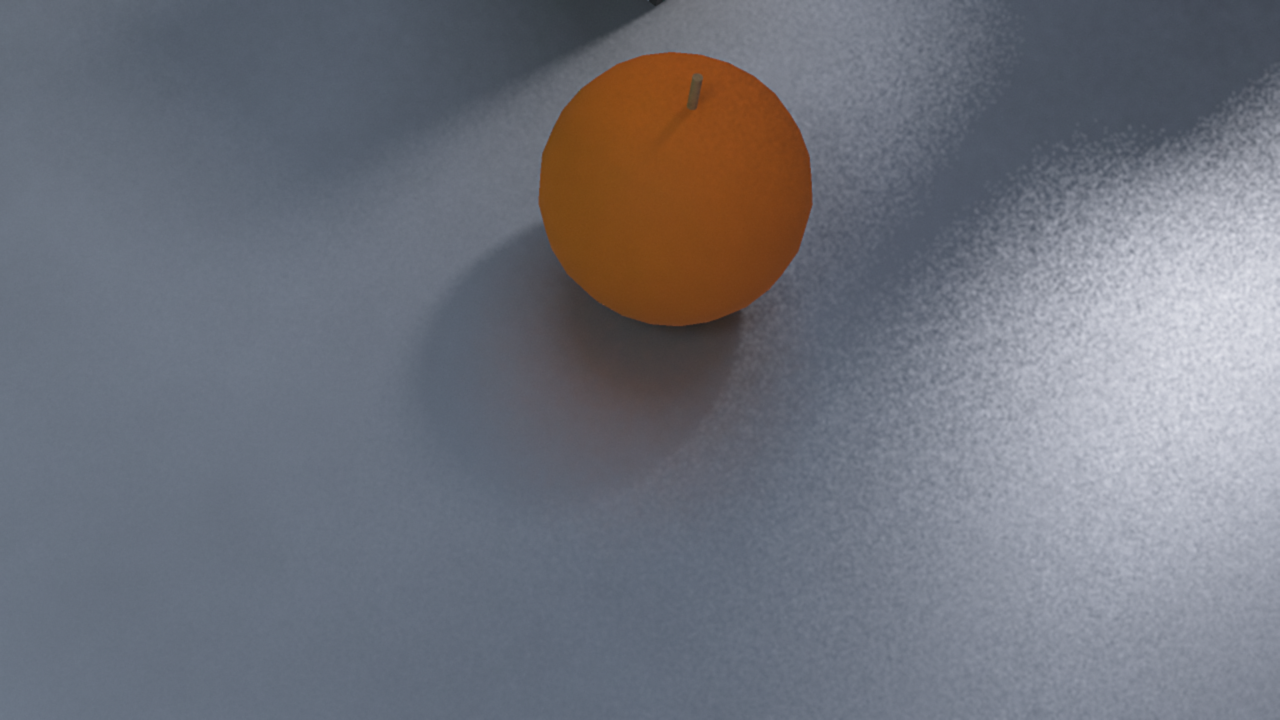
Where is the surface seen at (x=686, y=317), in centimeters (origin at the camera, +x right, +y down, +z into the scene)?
(1.1, -1.0, 42.1)

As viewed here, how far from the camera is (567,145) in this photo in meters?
0.412

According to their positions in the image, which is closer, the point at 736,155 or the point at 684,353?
the point at 736,155

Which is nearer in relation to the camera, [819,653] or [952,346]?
[819,653]

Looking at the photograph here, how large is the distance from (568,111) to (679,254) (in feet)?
0.159

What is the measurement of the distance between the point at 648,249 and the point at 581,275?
2.4 centimetres

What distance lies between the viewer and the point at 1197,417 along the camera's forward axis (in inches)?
17.74

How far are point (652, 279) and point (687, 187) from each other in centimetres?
2.4

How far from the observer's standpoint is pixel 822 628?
0.406m

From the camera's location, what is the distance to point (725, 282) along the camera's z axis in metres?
0.411

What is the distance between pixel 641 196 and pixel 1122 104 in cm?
18.4

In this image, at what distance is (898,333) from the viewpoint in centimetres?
45.5

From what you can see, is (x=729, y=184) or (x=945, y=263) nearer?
(x=729, y=184)

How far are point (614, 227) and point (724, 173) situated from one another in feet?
0.095

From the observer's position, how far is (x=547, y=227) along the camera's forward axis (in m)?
0.424

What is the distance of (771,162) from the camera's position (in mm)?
407

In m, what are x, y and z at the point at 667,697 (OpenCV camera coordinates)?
(0.006, 0.078, 0.393)

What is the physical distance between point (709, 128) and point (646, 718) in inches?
5.43

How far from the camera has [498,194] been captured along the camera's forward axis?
18.34 inches

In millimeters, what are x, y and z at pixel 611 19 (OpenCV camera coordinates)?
(-8, -101, 505)

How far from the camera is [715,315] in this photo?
1.393 ft
